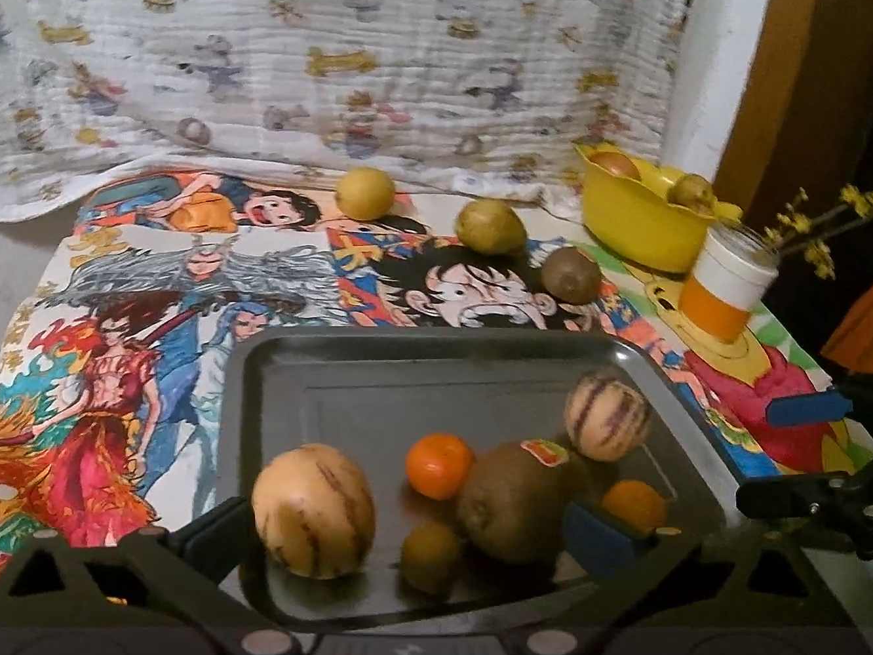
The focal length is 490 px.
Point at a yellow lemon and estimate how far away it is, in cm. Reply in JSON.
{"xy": [364, 191], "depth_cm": 44.9}
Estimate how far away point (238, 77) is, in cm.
39.7
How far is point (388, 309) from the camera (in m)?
0.367
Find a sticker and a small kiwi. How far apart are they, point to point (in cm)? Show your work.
Sticker: pixel (546, 453), depth ≈ 20.4 cm
Small kiwi: pixel (429, 555), depth ≈ 19.1 cm
Gap in the image plane ≈ 6.5 cm
Depth gap = 20.4 - 19.1 = 1.3 cm
Total distance = √(gap in the image plane² + depth gap²) = √(6.5² + 1.3²) = 6.6 cm
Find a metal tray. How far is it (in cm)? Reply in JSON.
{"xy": [405, 381], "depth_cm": 30.2}
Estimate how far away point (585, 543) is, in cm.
11.9
